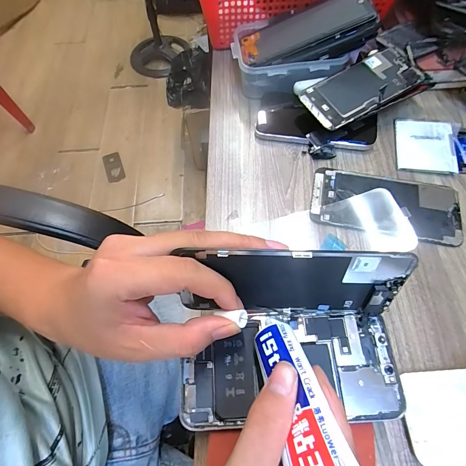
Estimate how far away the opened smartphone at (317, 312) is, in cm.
20.2
